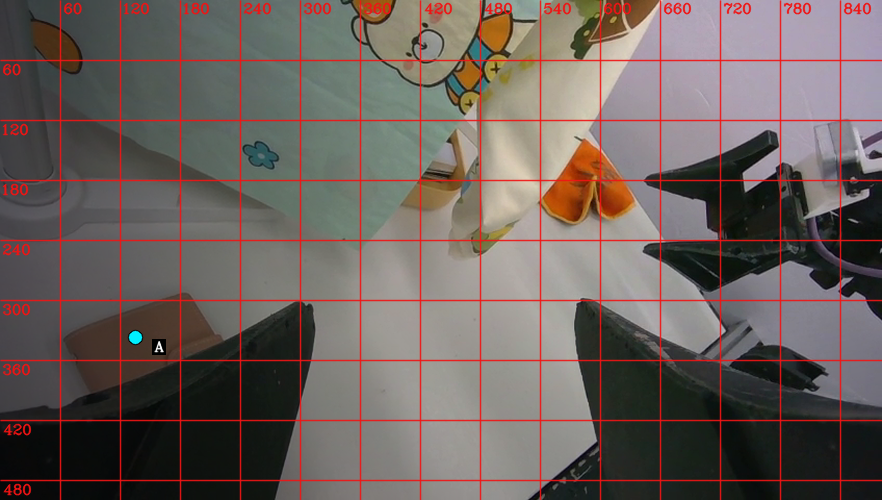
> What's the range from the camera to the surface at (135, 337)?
303 mm
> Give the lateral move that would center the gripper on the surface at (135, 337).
Left: 210 mm
